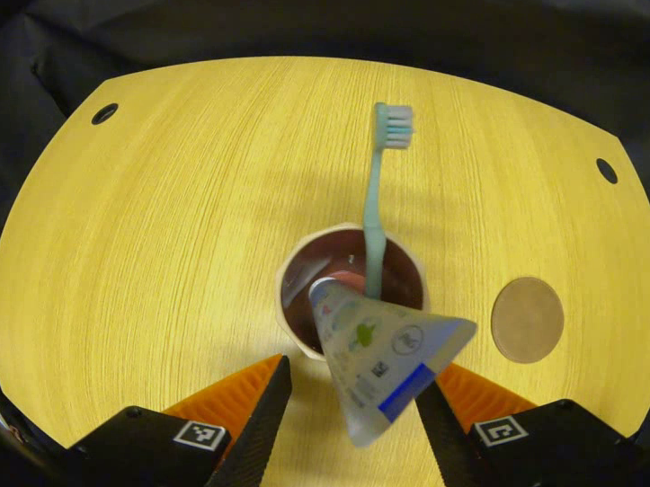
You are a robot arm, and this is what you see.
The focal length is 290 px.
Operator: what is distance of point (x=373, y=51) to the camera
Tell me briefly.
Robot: Point (x=373, y=51) sits about 34.5 cm away.
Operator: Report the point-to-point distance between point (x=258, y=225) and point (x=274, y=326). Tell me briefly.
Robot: Around 10.5 cm, point to point.
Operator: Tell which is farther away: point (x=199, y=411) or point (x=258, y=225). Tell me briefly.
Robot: Point (x=258, y=225) sits farther back.
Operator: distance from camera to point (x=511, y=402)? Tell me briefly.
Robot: 7.7 cm, roughly.
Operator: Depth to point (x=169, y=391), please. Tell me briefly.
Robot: It's 19.9 cm away.
